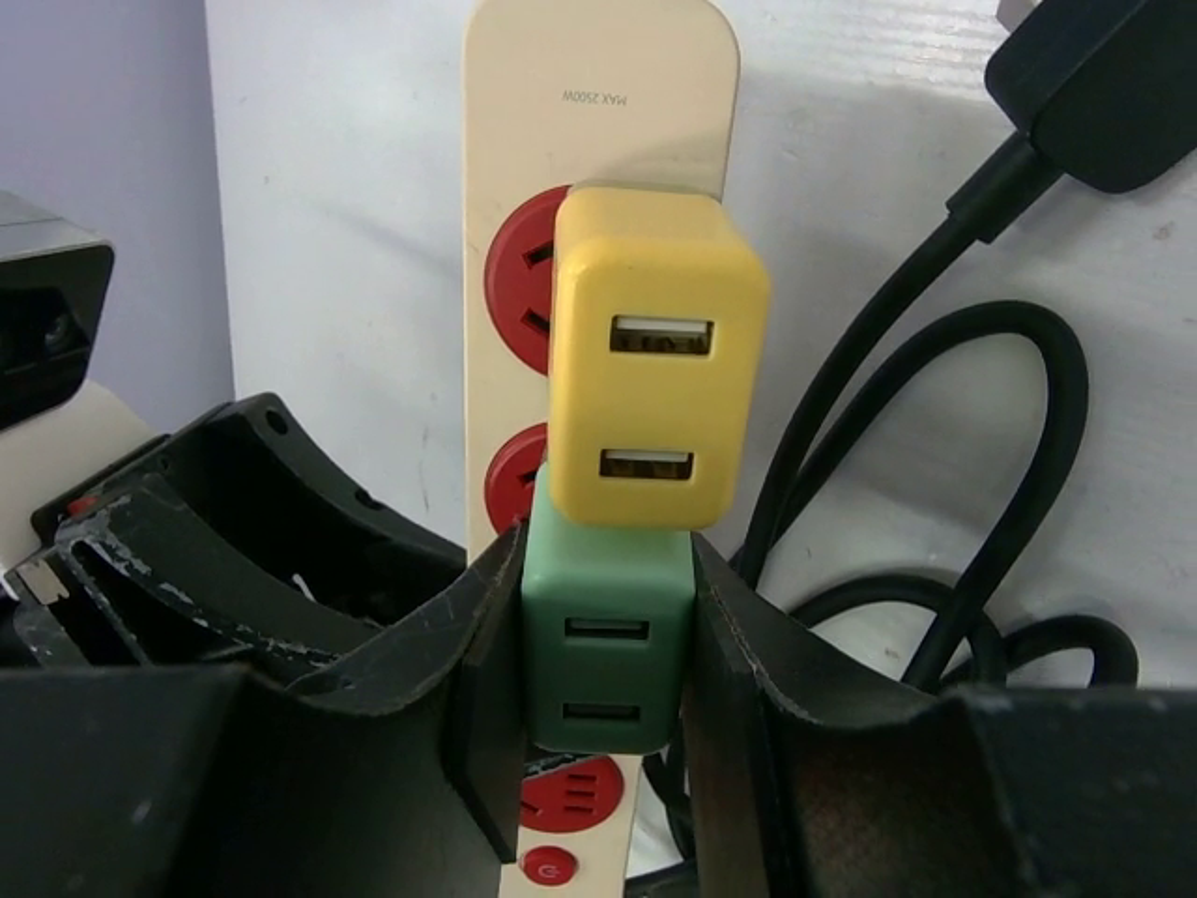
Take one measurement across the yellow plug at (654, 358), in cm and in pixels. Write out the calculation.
Physical size ~ 2.6 cm
Opposite edges: (550, 354), (756, 363)
Size in the image = sqrt((756 - 550)**2 + (363 - 354)**2) = 206 px
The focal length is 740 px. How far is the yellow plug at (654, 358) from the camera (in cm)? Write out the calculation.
Distance from the camera = focal length * physical size / size in the image = 740 * 2.6 / 206 = 9.3 cm
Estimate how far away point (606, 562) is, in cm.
10.7
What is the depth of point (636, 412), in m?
0.097
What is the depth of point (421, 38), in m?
0.279
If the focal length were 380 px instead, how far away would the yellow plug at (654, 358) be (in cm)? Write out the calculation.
Distance from the camera = focal length * physical size / size in the image = 380 * 2.6 / 206 = 4.8 cm
